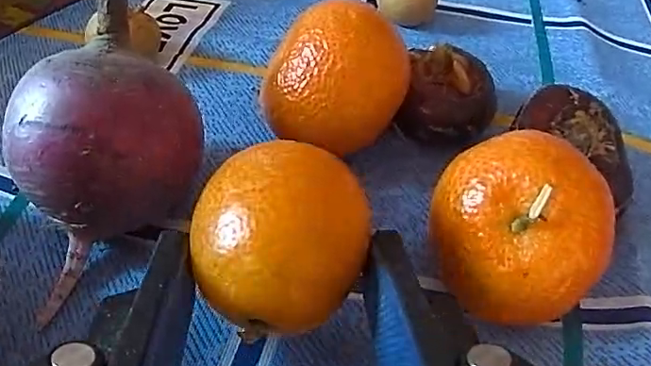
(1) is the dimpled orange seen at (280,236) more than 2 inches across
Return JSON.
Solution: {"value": false}
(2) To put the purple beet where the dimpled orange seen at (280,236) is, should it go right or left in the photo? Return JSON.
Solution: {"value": "right"}
